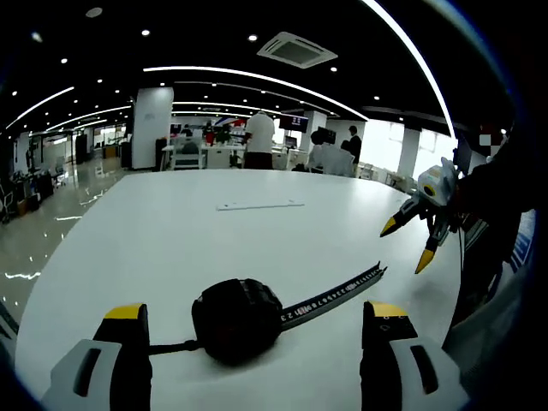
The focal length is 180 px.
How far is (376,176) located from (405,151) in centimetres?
133.2

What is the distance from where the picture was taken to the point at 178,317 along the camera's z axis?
0.184 metres

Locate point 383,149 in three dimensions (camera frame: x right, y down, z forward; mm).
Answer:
(3901, -2302, 4867)

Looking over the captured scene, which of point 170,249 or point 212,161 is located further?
point 212,161

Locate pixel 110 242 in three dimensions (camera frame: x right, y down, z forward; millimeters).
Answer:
(-318, 50, 272)

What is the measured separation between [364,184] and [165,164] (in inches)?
152.00

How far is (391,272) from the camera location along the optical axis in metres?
0.313

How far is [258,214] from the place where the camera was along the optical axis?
1.630 ft

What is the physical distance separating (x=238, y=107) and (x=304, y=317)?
6217mm

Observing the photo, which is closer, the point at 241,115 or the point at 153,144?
the point at 153,144

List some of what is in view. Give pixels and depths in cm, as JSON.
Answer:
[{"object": "case", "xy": [237, 319], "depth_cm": 13.1}, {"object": "blade", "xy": [334, 295], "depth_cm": 24.1}]

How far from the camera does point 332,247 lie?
1.275ft

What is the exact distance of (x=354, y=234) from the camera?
0.460m

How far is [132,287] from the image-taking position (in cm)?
20.3

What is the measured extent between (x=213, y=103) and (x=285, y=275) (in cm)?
610.4

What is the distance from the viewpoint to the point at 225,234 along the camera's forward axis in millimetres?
380

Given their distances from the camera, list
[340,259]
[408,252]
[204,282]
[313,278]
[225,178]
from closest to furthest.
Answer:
[204,282]
[313,278]
[340,259]
[408,252]
[225,178]

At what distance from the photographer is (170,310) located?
0.625ft
